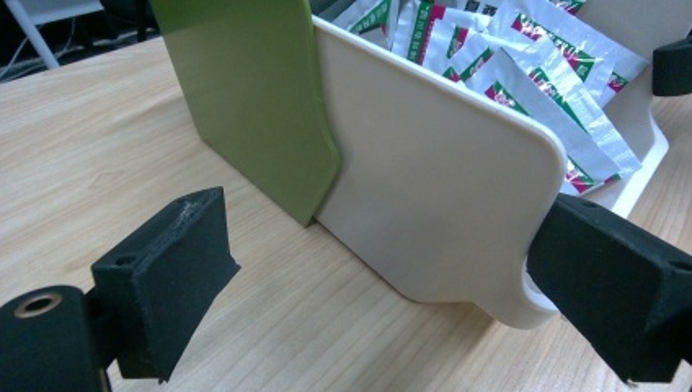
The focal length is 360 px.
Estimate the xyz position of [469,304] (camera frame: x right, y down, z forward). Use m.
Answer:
(0.059, 0.051, 0.168)

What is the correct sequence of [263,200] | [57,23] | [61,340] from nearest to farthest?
[61,340] → [263,200] → [57,23]

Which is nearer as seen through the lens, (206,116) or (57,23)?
(206,116)

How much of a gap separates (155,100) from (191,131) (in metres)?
0.060

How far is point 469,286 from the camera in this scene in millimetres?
116

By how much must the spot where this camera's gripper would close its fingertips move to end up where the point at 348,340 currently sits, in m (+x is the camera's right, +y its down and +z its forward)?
(-0.009, 0.056, 0.043)

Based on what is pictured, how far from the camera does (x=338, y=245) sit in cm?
19.2

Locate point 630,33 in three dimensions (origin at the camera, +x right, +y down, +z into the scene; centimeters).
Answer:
(12.8, -7.3, 15.8)

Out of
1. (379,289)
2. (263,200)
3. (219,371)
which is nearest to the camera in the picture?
(219,371)

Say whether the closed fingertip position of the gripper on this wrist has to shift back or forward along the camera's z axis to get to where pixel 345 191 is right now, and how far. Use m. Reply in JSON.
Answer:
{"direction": "forward", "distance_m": 0.039}

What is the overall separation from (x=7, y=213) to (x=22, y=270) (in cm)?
5.0

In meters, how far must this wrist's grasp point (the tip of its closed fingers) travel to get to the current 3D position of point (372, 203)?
0.029

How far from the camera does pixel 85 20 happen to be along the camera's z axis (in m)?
1.622

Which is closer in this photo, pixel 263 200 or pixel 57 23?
pixel 263 200

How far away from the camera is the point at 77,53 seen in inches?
66.75

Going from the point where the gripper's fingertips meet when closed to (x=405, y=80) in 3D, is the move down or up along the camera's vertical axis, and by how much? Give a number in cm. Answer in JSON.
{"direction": "up", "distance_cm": 3.6}

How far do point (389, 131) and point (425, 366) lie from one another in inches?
4.13

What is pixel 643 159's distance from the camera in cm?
16.2

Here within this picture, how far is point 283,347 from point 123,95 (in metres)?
0.261

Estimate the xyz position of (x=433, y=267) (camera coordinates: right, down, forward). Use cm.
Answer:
(3.2, 2.6, 13.1)

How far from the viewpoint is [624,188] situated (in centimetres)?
14.6

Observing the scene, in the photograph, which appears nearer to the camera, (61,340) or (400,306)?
(61,340)

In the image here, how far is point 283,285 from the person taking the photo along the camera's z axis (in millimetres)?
176

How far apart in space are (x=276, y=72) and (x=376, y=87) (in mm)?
55

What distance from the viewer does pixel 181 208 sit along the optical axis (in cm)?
7.6

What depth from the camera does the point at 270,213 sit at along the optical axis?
0.680ft

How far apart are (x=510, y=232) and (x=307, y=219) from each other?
116mm
